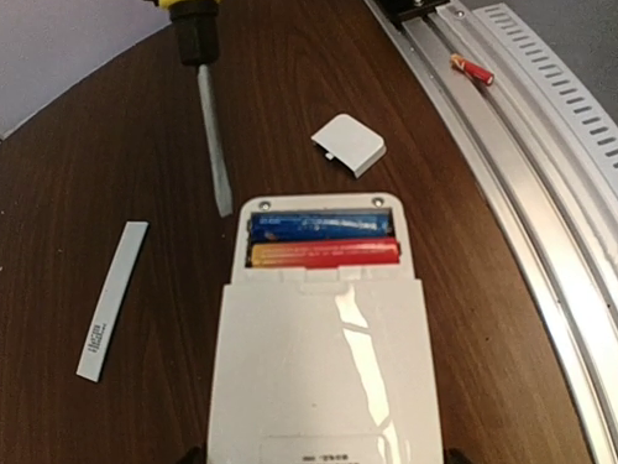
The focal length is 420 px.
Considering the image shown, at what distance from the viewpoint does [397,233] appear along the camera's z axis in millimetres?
122

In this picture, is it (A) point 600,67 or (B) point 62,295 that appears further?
(B) point 62,295

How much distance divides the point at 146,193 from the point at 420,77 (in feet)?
0.92

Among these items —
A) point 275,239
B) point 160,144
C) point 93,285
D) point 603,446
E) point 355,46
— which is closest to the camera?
point 275,239

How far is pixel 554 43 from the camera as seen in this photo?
0.31m

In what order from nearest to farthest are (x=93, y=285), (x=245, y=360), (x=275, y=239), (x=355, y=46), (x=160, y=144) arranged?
(x=245, y=360), (x=275, y=239), (x=93, y=285), (x=355, y=46), (x=160, y=144)

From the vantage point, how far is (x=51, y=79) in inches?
24.81

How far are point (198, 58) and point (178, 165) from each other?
1.009ft

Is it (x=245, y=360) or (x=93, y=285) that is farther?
(x=93, y=285)

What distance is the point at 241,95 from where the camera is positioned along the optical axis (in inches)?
16.20

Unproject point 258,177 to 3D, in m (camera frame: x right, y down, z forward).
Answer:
(-0.042, -0.046, 0.347)

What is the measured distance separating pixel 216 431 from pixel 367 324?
0.04 meters

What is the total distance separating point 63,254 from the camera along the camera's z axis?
0.40m

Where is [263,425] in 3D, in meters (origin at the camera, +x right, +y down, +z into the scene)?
(-0.010, 0.043, 0.087)

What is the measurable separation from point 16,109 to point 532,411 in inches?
35.57

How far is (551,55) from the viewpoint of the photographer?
0.30m

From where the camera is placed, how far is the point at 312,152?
0.34m

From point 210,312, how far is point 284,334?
0.703 ft

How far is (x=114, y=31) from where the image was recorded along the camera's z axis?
1.949 feet

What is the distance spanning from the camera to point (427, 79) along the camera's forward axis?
0.34 metres

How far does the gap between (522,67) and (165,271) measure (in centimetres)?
35.2

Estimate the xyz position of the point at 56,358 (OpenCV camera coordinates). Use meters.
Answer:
(-0.244, 0.117, 0.337)

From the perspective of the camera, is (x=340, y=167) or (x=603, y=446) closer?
(x=603, y=446)
